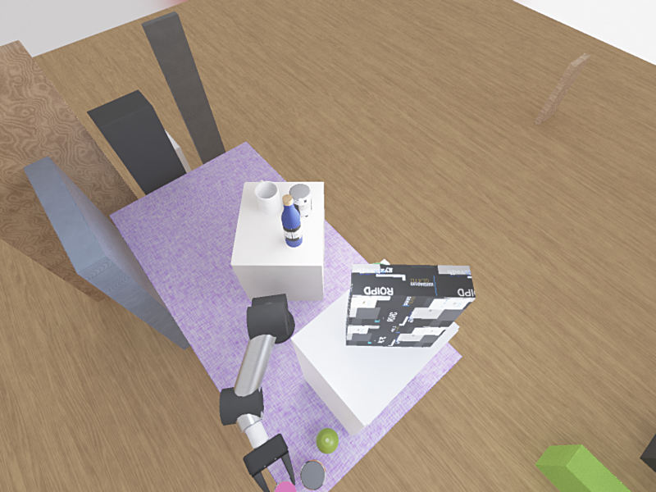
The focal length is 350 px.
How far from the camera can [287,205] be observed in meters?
1.020

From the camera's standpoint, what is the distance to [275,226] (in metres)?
1.243

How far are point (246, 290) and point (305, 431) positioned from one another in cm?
53.8

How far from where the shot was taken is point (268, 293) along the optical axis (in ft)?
4.502

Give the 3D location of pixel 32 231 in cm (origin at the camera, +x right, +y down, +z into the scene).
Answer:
(-137.9, -6.7, 164.2)

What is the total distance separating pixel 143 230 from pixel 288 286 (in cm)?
79.3

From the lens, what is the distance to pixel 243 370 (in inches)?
42.09

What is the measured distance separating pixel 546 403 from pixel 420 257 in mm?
1071

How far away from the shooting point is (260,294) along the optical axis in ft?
4.527

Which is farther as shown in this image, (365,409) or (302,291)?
(302,291)

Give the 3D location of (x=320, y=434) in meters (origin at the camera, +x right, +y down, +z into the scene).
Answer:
(-0.025, 0.607, 1.136)

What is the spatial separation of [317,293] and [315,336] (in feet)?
1.713

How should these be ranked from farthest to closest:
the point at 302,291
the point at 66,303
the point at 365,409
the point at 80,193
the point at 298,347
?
the point at 66,303, the point at 80,193, the point at 302,291, the point at 298,347, the point at 365,409

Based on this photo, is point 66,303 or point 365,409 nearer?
point 365,409

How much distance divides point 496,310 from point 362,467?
120.2 cm

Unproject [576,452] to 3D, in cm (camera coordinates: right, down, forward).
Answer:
(109.7, 91.2, 155.7)

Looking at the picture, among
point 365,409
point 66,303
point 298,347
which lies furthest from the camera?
point 66,303

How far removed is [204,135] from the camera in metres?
2.624

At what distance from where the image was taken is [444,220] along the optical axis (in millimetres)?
2530

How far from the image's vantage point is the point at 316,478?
101.6 cm

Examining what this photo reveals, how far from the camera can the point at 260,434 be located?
103.5 cm

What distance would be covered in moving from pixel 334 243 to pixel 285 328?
0.584m
